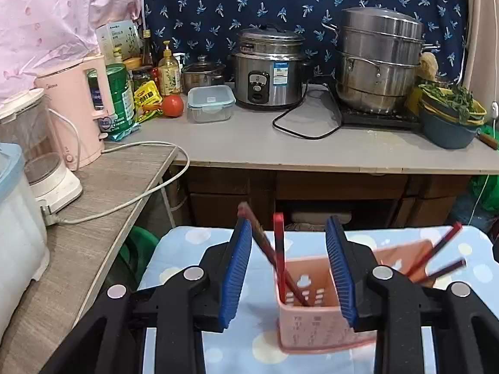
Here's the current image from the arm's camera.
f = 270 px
(1) Answer false or true: the rice cooker is to the left of the pink kettle.
Solution: False
(2) With a barrier placed midway between the pink kettle and the rice cooker, which side of it in the image, left or right, would the arm reach to grab the rice cooker?
Solution: Right
(3) With pixel x increasing to the right, is the image centre's x minus the steel steamer pot near (380, 59)'s x-coordinate negative or positive?
Solution: Negative
(4) Should a person facing the camera turn left to look at the steel steamer pot near (380, 59)?
Solution: Yes
